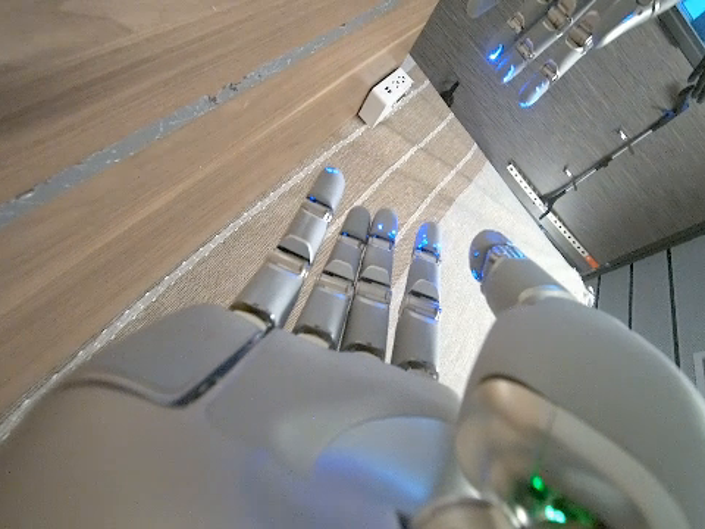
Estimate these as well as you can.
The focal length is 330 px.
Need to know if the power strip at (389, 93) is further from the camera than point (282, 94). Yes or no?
Yes.
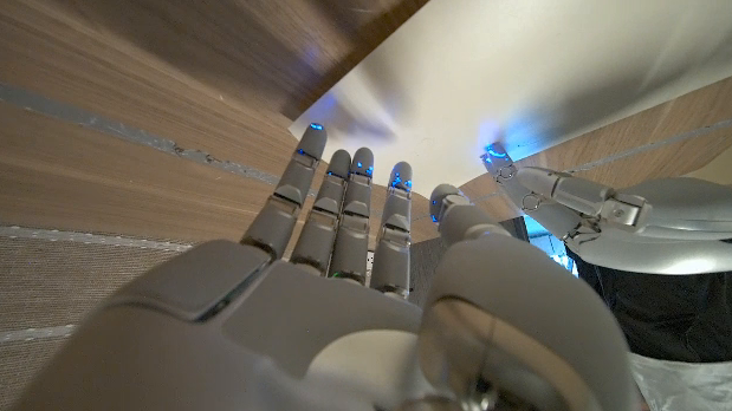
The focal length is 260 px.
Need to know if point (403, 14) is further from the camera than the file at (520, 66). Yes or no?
No.
